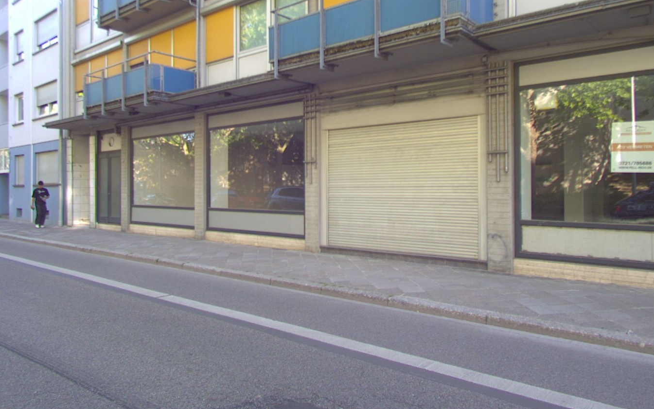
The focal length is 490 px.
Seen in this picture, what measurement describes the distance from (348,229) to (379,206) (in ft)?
2.92

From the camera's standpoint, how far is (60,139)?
17775 millimetres

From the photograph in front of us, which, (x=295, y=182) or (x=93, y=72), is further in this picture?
(x=295, y=182)

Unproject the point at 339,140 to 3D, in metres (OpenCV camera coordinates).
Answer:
(0.26, -1.32, 10.19)

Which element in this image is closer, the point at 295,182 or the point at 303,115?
the point at 303,115

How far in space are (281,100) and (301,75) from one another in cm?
180

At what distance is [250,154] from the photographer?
64.1 ft

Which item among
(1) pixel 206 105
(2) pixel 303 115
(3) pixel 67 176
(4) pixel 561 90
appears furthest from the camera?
(3) pixel 67 176

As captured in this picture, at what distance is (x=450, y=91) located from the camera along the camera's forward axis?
28.1ft

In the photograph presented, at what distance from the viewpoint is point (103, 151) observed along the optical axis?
650 inches

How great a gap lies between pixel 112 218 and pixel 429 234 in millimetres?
11511

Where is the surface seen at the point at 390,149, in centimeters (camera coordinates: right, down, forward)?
(122, -105, 944)

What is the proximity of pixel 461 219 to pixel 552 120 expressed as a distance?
18.3ft

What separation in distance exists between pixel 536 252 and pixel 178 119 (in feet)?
32.6

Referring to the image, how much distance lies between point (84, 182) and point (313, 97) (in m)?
12.1

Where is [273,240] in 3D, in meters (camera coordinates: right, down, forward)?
(-1.27, 0.83, 11.40)

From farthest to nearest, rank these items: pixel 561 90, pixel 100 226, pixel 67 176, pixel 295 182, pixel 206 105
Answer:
pixel 295 182 → pixel 67 176 → pixel 100 226 → pixel 206 105 → pixel 561 90

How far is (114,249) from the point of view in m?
12.1

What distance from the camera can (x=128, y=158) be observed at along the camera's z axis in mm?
15354

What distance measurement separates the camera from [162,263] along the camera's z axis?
10.1 metres

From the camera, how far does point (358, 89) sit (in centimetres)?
975

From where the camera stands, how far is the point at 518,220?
803 centimetres

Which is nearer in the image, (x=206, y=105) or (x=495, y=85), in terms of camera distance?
(x=495, y=85)
